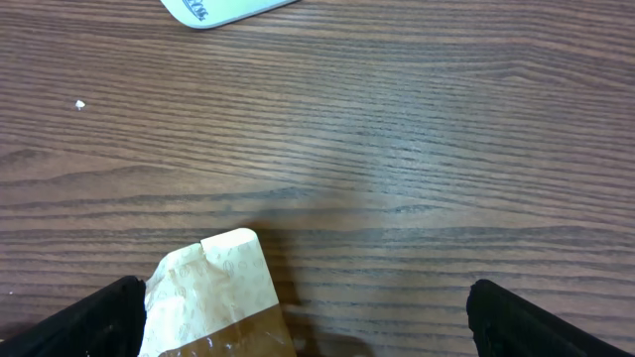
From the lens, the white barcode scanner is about 19.1 centimetres away.
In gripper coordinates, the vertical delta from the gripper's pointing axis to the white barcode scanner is 8.0 centimetres up.
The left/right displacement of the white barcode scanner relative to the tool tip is 6.8 centimetres to the left.
